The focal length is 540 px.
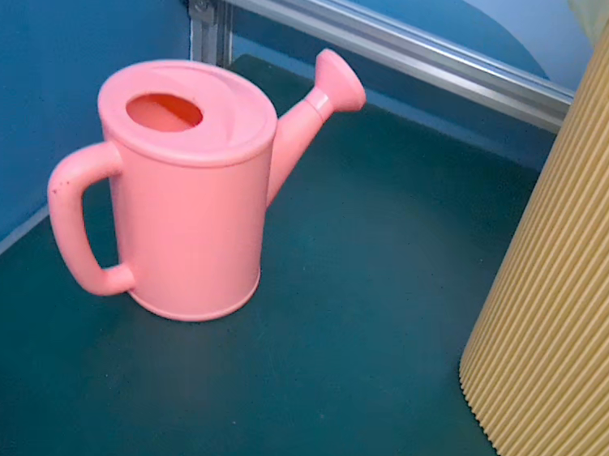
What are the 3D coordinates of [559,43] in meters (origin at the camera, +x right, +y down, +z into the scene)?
(0.237, -0.154, 0.522)

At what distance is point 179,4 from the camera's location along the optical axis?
58.7 cm

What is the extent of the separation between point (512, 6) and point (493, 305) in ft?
1.033

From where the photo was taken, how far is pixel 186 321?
358 millimetres

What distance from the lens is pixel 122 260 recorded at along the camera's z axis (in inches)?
14.02

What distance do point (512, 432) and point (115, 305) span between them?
25.9 cm

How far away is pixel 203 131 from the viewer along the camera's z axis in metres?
0.307

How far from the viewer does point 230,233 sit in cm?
33.2

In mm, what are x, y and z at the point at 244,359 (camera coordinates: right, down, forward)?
(-38, 80, 343)

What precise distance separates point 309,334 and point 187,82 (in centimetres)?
16.1

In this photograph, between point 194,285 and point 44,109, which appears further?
point 44,109

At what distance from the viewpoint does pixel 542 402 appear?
0.281 meters

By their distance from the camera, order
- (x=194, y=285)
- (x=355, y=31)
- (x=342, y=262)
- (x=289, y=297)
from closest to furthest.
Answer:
(x=194, y=285), (x=289, y=297), (x=342, y=262), (x=355, y=31)

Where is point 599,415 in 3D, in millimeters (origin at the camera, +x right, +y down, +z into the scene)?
(146, 86, 246)

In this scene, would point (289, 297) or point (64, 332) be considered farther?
point (289, 297)

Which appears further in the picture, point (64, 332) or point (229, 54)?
point (229, 54)

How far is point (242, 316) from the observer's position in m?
0.368

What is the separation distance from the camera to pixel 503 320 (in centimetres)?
30.3

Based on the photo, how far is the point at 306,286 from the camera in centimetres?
39.8

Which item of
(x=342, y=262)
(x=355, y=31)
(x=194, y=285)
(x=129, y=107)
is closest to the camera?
(x=129, y=107)

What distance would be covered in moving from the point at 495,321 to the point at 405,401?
0.075m

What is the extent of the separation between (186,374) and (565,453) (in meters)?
0.223

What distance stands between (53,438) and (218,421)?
0.279 feet
